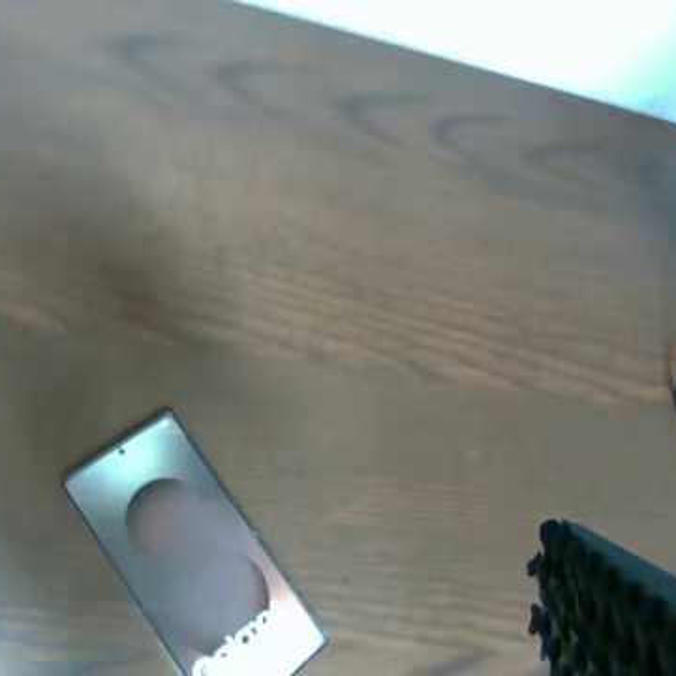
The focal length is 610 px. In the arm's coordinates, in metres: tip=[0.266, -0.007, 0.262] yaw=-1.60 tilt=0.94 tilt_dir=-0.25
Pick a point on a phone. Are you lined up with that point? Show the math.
Phone: pixel (224, 609)
Where the gripper would land if it went straight down: (103, 608)
Offset right in the image ≈ 0.066 m
Offset up in the image ≈ 0.001 m
Image right, in the arm's axes = (cos(yaw), sin(yaw)) = (cos(-1.60), sin(-1.60)) = (-0.029, -1.000)
Image up, in the arm's axes = (-sin(yaw), cos(yaw)) = (1.000, -0.029)
Move = offset right * image right + offset up * image up = 0.066 * (-0.029, -1.000) + 0.001 * (1.000, -0.029) = (-0.001, -0.066) m
Goal = tip + move = (0.266, -0.007) + (-0.001, -0.066) = (0.265, -0.073) m
Distance to move = sqrt((-0.001)^2 + (-0.066)^2) = 0.066 m
Lined up (within 0.02 m)? 0.066 >= 0.02, so no
